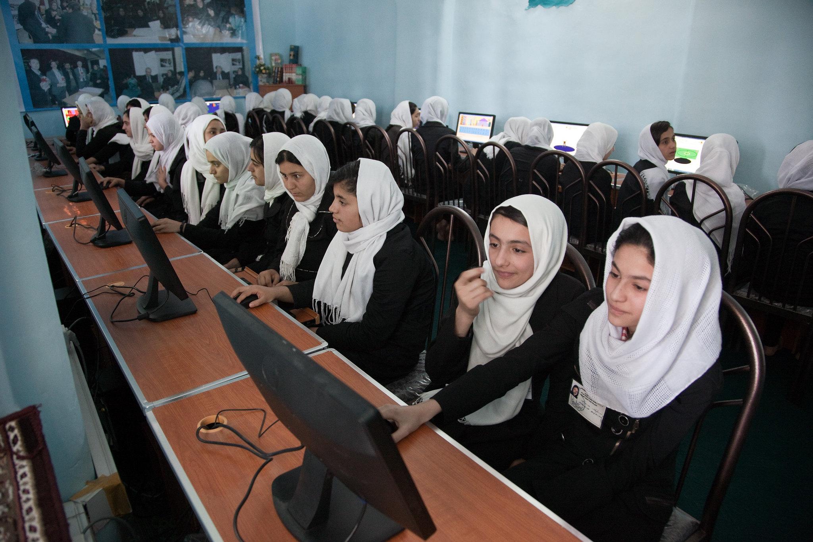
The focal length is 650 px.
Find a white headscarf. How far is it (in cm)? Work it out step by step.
Pixel: (515, 301)
Endpoints: (480, 423), (546, 199)
Size in pixels = √((546 − 480)² + (423 − 199)²) = 234 px
Actual size ≈ 61.9 cm
Depth = focal length × actual size ÷ size in pixels = 650 × 61.9 ÷ 234 = 171.9 cm
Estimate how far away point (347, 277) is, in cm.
217.1
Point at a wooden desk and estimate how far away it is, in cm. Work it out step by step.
Pixel: (183, 336)
Endpoints: (103, 334), (318, 336)
Size in pixels = √((318 − 103)² + (336 − 334)²) = 215 px
Actual size ≈ 59.8 cm
Depth = focal length × actual size ÷ size in pixels = 650 × 59.8 ÷ 215 = 180.8 cm
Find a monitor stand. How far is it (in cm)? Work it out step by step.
Pixel: (162, 303)
Endpoints: (139, 298), (197, 311)
Size in pixels = √((197 − 139)² + (311 − 298)²) = 59 px
Actual size ≈ 18.1 cm
Depth = focal length × actual size ÷ size in pixels = 650 × 18.1 ÷ 59 = 199.4 cm
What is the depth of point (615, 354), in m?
1.43
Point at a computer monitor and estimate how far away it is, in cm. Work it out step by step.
Pixel: (156, 265)
Endpoints: (124, 188), (174, 317)
Size in pixels = √((174 − 124)² + (317 − 188)²) = 138 px
Actual size ≈ 39.1 cm
Depth = focal length × actual size ÷ size in pixels = 650 × 39.1 ÷ 138 = 184.2 cm
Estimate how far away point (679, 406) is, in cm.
137.0
